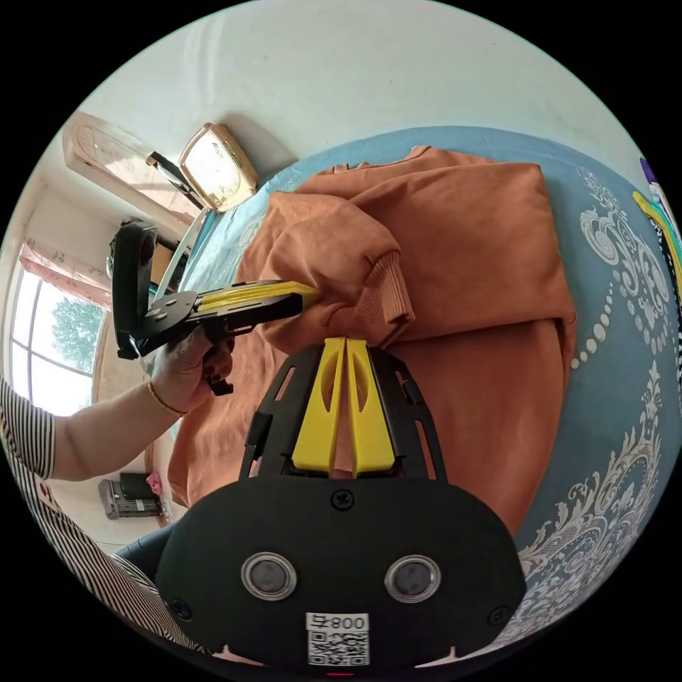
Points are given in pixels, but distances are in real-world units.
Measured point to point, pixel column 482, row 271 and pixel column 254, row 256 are 17.4 inches apart.
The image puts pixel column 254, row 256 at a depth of 16.0 inches.
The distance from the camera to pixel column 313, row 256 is 9.1 inches.
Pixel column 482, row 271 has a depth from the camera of 7.5 inches.
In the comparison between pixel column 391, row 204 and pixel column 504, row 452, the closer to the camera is pixel column 504, row 452.
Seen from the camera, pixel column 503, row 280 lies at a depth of 6.9 inches.
